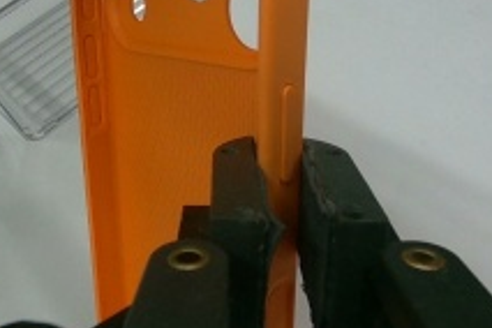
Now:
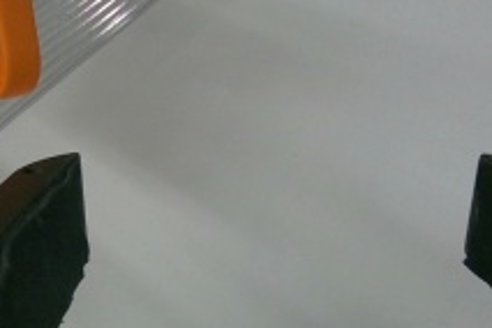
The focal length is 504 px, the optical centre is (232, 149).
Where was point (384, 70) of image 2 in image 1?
out of view
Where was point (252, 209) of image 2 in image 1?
[381, 196]
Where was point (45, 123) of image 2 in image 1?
hidden
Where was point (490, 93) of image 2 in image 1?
out of view
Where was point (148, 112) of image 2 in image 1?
hidden
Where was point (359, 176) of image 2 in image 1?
out of view
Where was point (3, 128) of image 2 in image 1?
hidden
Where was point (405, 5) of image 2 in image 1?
out of view
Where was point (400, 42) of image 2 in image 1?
out of view
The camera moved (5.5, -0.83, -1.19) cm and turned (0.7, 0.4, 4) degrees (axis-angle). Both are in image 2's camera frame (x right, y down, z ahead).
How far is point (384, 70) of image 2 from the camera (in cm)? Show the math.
Same point in image 1: out of view, so can't triangulate
Depth: about 26.3 cm
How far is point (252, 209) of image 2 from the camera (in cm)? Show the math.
Same point in image 1: (381, 196)
Lens distortion: small
With the camera's turn undone = (381, 196) rotated by (-0.7, -0.4, -4) degrees = (380, 192)
Disparity in x = 380 - 252 = 128 px
Pixels from centre = 380 - 232 = 148 px
Depth = (focal length * move right - pixels from centre * move ahead) / disparity = (504 * 5.5 - 148 * (-1.19)) / 128 = (2772 - (-176.12)) / 128 = 2948.12 / 128 = 23.0 cm
